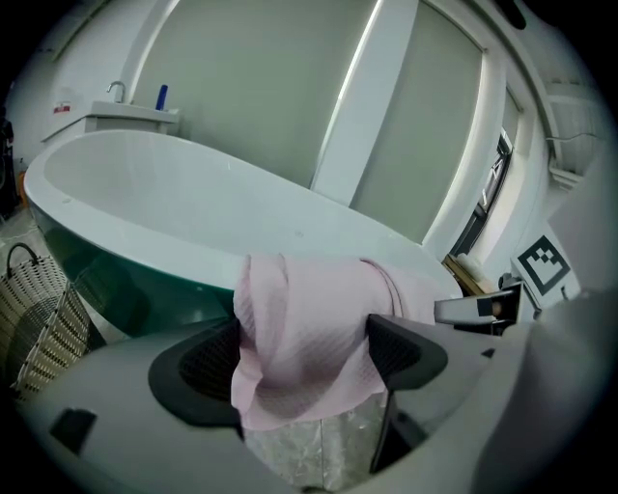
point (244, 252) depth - 27.4 inches
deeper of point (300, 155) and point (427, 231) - Point (427, 231)
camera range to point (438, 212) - 36.0 inches
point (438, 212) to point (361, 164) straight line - 33.1 inches
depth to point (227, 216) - 24.4 inches
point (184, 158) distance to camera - 18.0 inches
